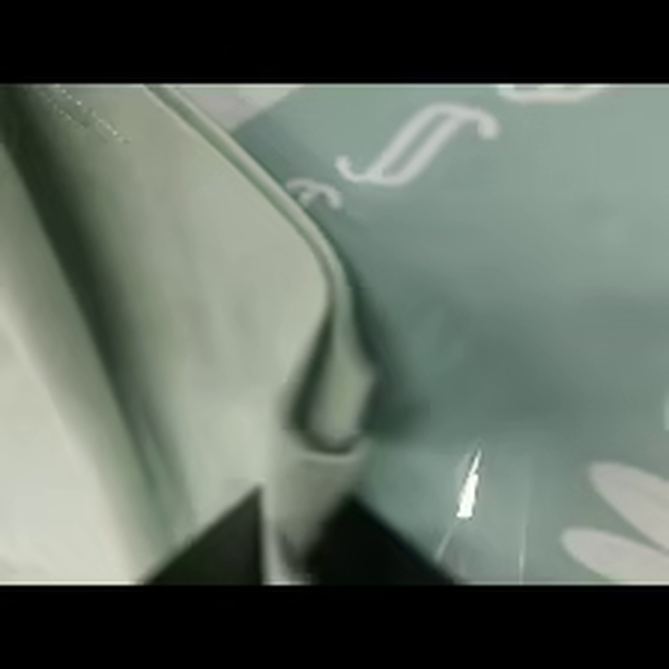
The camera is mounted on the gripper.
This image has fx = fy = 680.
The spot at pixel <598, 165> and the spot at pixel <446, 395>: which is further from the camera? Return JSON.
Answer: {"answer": "spot at pixel <446, 395>"}
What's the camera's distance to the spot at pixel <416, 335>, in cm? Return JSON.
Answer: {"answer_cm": 14.8}
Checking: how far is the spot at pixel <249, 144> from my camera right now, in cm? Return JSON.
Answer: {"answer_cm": 14.6}
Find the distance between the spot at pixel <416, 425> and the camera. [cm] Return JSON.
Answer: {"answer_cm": 16.1}
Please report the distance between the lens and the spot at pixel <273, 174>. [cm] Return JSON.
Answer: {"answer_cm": 14.6}
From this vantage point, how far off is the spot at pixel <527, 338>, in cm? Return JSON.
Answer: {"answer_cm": 13.7}
